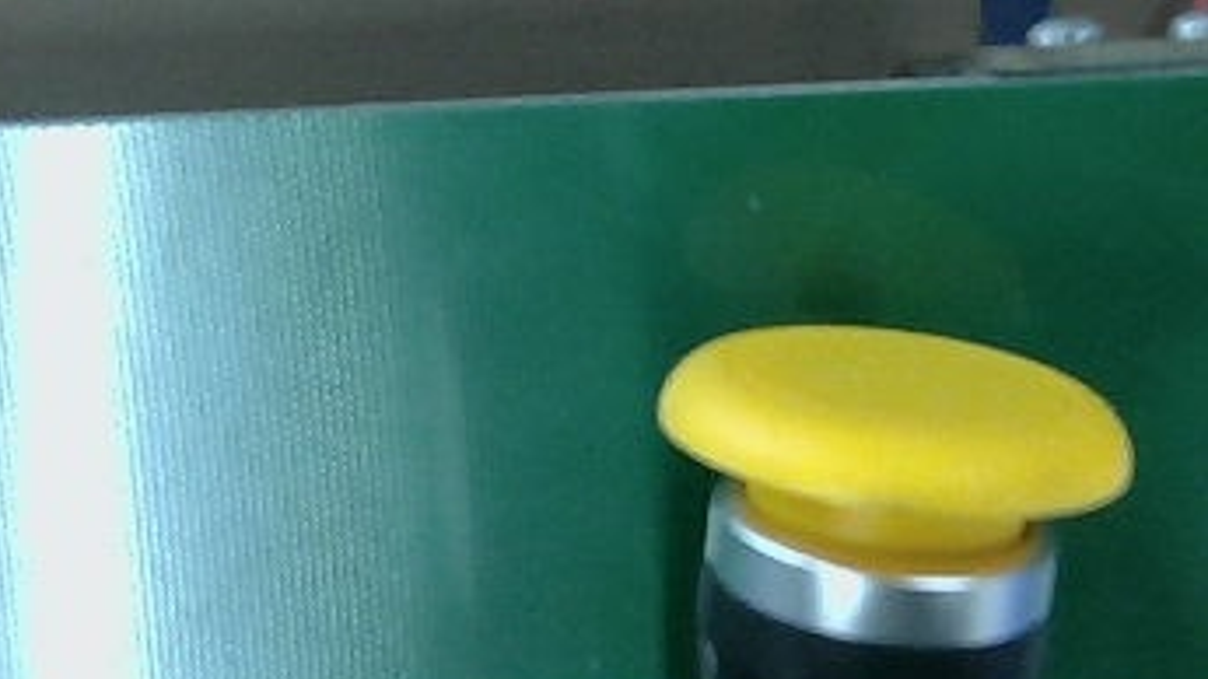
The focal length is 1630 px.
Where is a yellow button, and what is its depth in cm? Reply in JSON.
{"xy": [887, 449], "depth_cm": 13.9}
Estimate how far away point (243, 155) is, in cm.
16.9
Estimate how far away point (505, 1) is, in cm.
23.7
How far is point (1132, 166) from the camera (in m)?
0.16
